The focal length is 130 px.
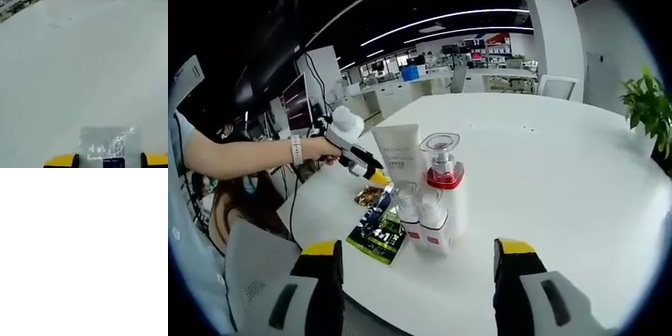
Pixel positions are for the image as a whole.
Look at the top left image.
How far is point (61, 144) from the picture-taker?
5.22 inches

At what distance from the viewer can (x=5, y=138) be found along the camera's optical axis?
151 mm

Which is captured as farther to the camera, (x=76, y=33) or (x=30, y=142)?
(x=76, y=33)

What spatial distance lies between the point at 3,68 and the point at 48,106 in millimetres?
184

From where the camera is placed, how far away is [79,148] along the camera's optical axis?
4.95 inches

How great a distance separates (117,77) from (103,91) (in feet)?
0.099

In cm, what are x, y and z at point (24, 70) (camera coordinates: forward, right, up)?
(23.1, -11.4, 2.8)

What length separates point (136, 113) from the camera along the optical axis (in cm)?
13.6

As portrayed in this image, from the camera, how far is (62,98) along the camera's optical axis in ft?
0.557

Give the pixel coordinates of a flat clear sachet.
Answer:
(108, 148)

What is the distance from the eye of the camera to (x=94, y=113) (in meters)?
0.147

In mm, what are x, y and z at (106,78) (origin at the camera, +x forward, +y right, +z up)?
(176, 30, 8)

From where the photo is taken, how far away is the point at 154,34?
0.225 m

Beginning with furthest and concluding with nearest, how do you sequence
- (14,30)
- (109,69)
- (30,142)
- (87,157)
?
(14,30)
(109,69)
(30,142)
(87,157)

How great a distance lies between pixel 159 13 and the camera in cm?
29.5

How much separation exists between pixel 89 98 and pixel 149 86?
8.1cm

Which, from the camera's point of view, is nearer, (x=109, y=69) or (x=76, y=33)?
(x=109, y=69)

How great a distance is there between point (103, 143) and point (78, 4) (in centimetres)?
47.3
